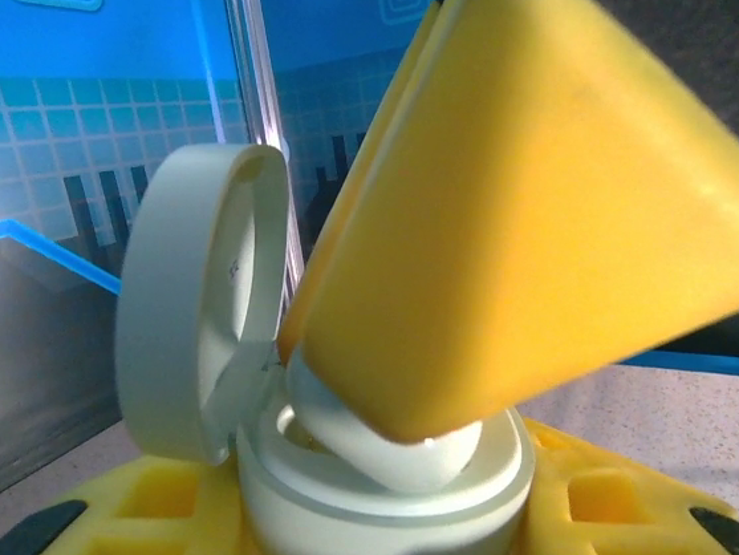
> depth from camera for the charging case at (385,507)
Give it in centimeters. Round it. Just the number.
6
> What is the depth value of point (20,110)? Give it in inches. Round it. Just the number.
21
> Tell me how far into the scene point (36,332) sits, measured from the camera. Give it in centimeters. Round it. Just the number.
56
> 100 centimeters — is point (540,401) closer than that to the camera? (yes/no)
yes
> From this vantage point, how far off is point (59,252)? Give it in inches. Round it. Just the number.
23
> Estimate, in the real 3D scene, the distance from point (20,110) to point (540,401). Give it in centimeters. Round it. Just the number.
63
